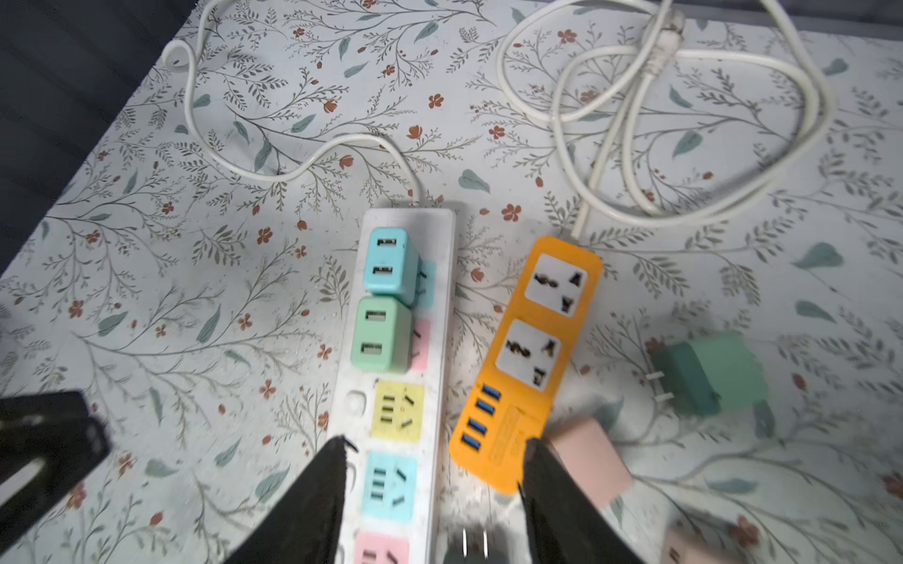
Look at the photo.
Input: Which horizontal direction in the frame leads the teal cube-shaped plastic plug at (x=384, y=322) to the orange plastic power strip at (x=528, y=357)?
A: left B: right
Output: B: right
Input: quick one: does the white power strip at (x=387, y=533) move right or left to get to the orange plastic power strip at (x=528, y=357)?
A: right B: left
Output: A: right
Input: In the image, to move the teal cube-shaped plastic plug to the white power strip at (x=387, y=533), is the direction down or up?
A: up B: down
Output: B: down
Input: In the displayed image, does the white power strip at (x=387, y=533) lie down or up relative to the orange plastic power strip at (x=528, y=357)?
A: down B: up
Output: A: down
